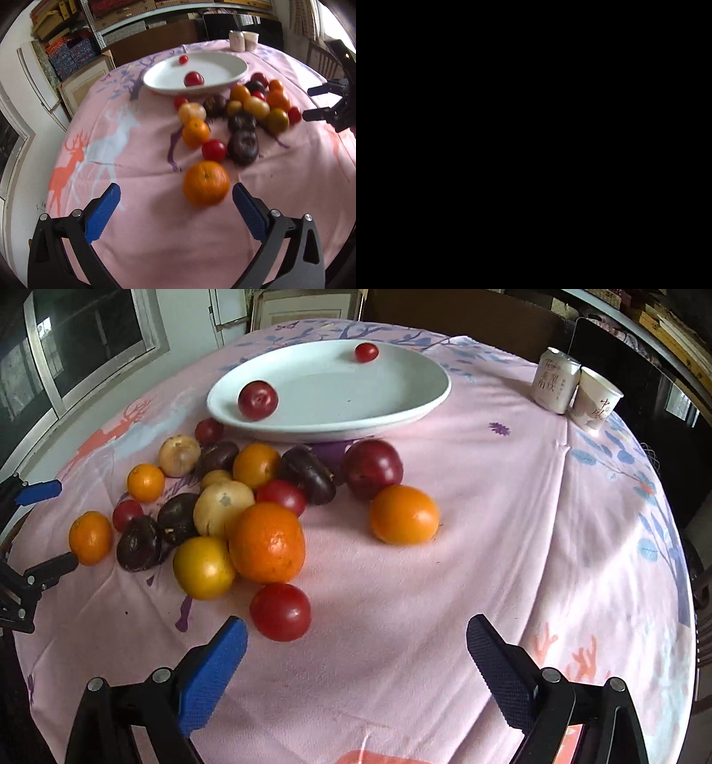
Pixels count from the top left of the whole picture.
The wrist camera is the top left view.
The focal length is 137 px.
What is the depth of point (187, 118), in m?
0.187
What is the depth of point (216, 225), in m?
0.118
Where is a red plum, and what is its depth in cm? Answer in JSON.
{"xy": [193, 78], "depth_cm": 22.9}
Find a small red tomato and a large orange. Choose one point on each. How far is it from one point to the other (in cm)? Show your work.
Small red tomato: at (183, 59), depth: about 34.9 cm
Large orange: at (206, 183), depth: about 11.1 cm
Gap in the image plane: about 29.0 cm
Depth gap = 34.9 - 11.1 = 23.8 cm
Total distance = sqrt(gap in the image plane^2 + depth gap^2) = sqrt(29.0^2 + 23.8^2) = 37.5 cm
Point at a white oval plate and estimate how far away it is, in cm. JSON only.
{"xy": [231, 66], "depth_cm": 29.0}
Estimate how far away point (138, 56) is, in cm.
97.8
